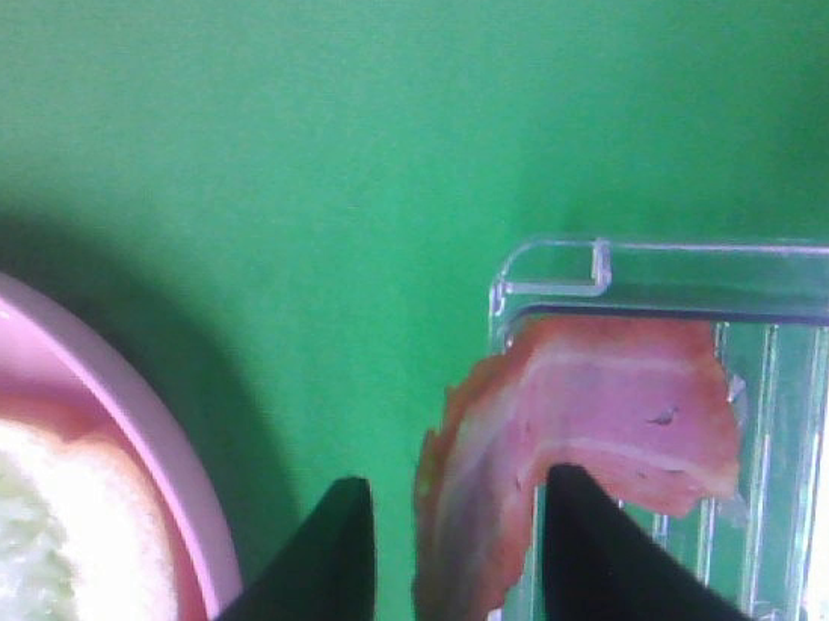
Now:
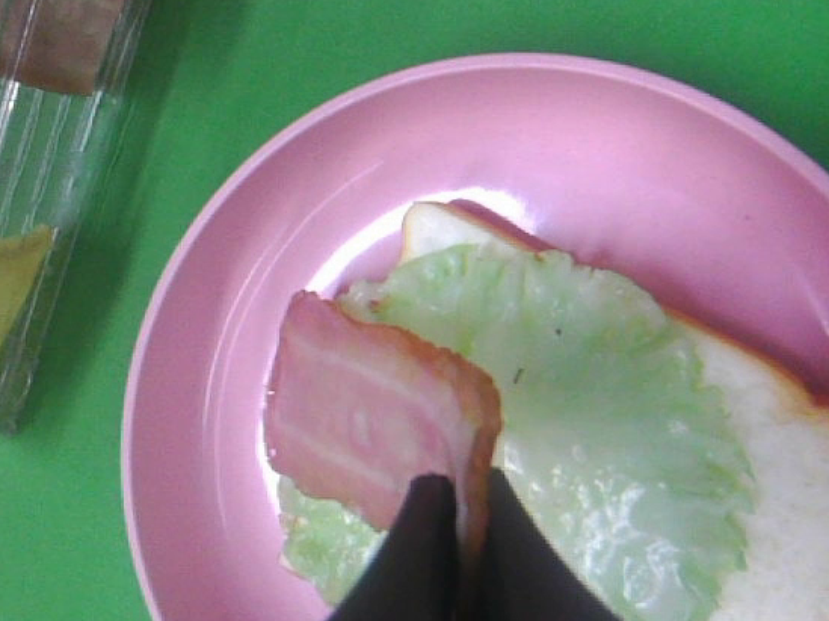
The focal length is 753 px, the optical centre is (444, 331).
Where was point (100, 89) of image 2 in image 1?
out of view
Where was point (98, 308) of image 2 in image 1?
out of view
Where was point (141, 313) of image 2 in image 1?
out of view
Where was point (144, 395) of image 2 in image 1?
out of view
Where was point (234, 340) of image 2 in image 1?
out of view
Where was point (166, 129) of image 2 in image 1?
out of view
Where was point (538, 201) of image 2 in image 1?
out of view
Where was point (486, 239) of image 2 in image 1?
out of view
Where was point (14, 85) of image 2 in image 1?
out of view
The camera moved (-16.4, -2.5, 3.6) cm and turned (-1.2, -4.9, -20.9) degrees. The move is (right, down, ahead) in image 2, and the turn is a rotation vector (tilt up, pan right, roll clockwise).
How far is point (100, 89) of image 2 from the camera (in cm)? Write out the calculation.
In image 1: out of view, so can't triangulate
Estimated depth ≈ 23.7 cm
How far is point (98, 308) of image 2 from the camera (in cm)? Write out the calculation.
In image 1: out of view, so can't triangulate
Estimated depth ≈ 25.2 cm
